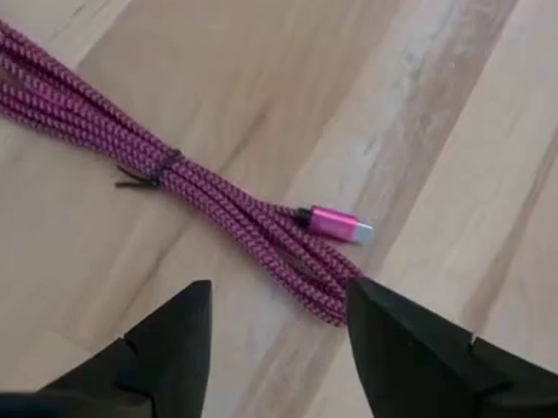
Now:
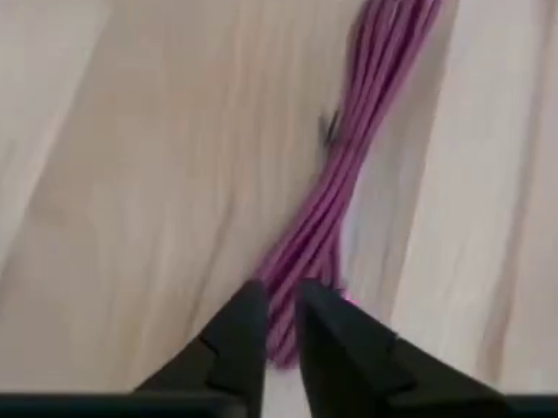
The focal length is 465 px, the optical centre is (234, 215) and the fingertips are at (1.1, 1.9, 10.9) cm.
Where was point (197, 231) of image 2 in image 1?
[225, 128]
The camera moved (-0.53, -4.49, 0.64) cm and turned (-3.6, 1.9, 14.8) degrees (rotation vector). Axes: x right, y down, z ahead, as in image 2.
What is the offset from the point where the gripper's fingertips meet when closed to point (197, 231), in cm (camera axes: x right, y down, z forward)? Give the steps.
In image 1: (225, 128)
Lens distortion: small
Corrected for the turn = (225, 128) rotated by (3.6, -1.9, -14.8) degrees = (183, 105)
Disparity in y = 105 - 231 = -126 px
Pixels from centre = 105 - 215 = -110 px
Depth = (focal length × move down - pixels from centre × move ahead) / disparity = (465 × (-4.49) - (-110) × 0.64) / (-126) = (-2087.85 - (-70.4)) / (-126) = -2017.45 / (-126) = 16.0 cm
Right of the camera = (x - centre x) × depth / focal length = (197 - 234) × 16.0 / 465 = -1.3 cm
Down from the camera = (y - centre y) × depth / focal length = (231 - 215) × 16.0 / 465 = 0.6 cm
Offset = (right, down, depth) - fingertips = (-1.3, 0.6, 16.0) - (1.1, 1.9, 10.9) = (-2.4, -1.3, 5.1) cm
If I closed now, would that point be between the fingertips? no
